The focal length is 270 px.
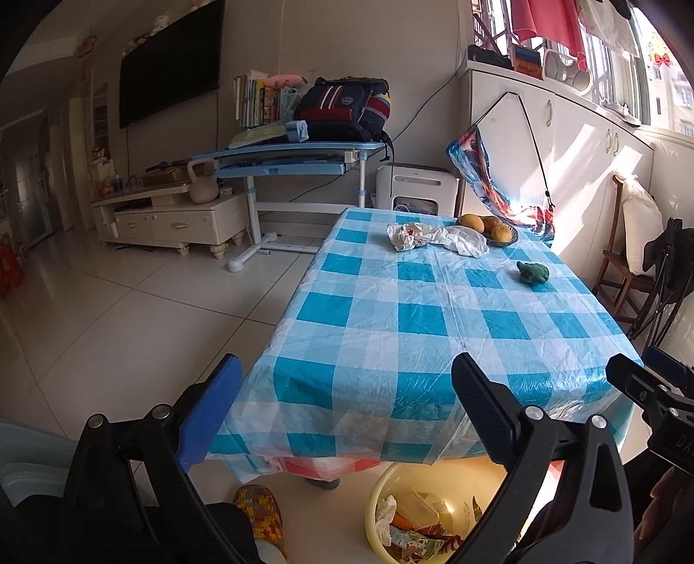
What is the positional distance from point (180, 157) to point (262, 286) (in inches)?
49.01

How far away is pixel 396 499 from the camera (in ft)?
1.222

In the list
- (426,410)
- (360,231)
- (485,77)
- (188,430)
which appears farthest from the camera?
(485,77)

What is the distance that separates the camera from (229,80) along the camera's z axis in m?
1.153

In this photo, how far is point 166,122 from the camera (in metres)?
1.356

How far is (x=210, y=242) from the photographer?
4.199ft

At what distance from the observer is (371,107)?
31.87 inches

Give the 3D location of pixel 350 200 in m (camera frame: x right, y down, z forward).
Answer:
(0.029, -0.426, 1.355)

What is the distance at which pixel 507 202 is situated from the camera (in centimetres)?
94.5

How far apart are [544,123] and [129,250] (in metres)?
2.609

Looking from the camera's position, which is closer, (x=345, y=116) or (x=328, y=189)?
(x=345, y=116)

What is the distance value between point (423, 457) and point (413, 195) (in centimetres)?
101.9

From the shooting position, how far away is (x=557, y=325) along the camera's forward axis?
0.874ft

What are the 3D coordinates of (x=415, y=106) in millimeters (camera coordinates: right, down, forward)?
(341, -852, 1069)

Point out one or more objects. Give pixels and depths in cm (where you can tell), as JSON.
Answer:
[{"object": "yellow basin", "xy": [372, 516]}, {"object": "blue checked cloth", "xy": [411, 313], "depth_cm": 30.1}, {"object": "green plush toy", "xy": [532, 272], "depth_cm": 34.5}, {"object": "blue desk", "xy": [295, 156], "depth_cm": 93.5}]

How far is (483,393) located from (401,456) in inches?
9.85

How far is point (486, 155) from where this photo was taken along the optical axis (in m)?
0.887

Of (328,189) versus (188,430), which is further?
(328,189)
